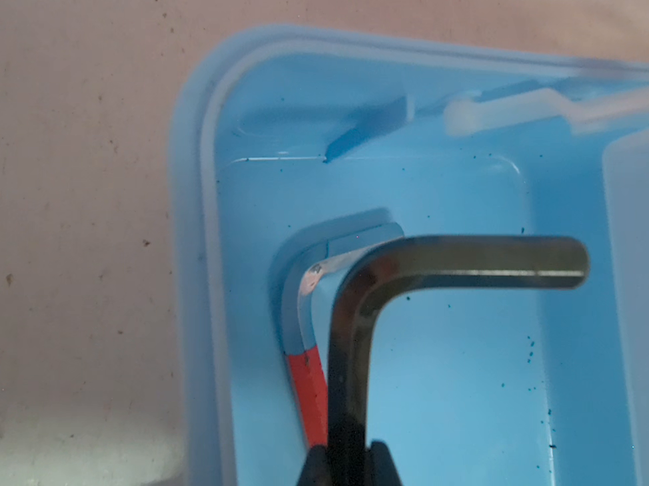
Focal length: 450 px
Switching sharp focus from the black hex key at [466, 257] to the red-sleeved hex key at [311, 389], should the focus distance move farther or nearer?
farther

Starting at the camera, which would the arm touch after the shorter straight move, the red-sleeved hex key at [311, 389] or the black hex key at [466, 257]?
the black hex key

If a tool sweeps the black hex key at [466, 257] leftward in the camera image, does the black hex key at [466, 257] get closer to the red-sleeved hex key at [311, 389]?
yes

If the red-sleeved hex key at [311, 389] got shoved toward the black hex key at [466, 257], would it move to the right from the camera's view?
yes

